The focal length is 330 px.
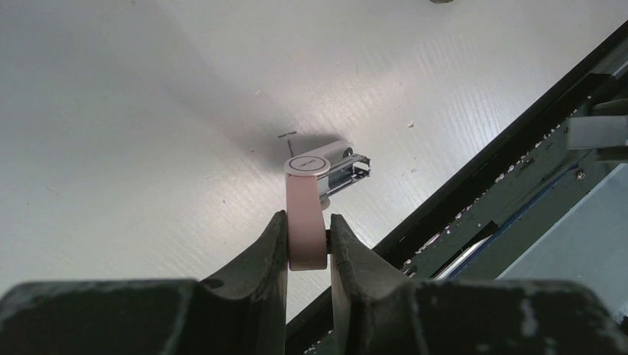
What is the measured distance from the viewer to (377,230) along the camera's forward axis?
0.888 feet

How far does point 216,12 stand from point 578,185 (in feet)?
1.275

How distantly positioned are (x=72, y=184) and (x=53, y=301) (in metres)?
0.174

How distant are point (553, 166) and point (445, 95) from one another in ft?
0.555

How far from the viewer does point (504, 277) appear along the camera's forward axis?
36.9 centimetres

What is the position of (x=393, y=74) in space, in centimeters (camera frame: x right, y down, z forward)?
(5.3, -6.9, 22.1)

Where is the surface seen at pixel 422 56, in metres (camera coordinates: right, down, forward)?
(0.074, -0.082, 0.225)

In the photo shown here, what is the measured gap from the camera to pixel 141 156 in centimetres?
18.1

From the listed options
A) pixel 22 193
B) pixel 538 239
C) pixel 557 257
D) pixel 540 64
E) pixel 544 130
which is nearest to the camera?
pixel 22 193

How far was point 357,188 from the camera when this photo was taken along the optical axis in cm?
24.7

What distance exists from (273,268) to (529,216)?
1.125 ft

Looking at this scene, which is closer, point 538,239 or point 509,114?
point 509,114

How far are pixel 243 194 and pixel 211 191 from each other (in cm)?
2.0

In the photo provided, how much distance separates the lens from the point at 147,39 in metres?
0.162

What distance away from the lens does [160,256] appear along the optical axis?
208 millimetres

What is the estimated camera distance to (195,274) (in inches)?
8.76

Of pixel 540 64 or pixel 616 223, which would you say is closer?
pixel 540 64

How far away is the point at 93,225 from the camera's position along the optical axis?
185 mm

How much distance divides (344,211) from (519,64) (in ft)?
0.600

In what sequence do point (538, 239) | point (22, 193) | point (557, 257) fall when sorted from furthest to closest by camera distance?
point (557, 257) → point (538, 239) → point (22, 193)

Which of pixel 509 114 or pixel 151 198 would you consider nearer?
pixel 151 198

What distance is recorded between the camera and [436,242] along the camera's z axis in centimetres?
30.1

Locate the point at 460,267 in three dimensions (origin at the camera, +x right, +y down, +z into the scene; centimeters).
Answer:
(14.6, 9.0, 32.7)
